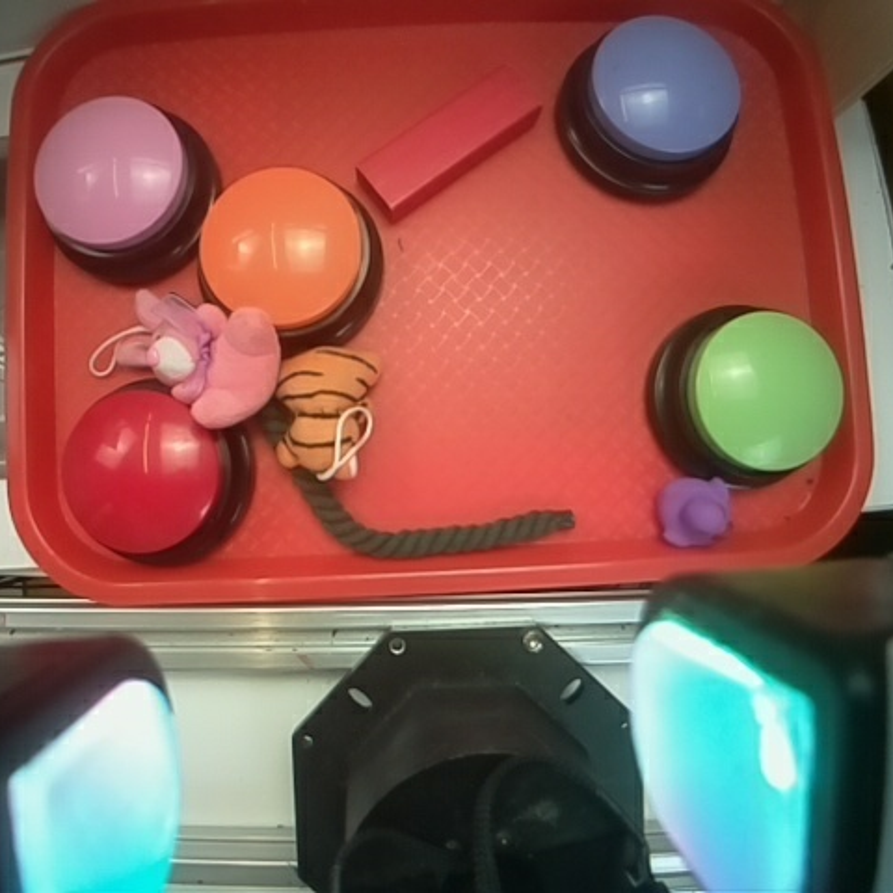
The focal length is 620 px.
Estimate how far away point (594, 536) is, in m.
0.304
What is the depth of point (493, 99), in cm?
30.1
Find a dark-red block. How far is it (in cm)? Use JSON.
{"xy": [449, 142], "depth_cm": 29.9}
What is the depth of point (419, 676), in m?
0.275
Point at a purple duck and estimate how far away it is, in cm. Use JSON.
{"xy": [700, 510], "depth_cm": 28.5}
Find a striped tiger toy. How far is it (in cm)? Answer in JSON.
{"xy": [324, 400], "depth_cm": 27.1}
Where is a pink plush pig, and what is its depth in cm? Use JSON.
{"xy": [218, 358], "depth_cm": 26.1}
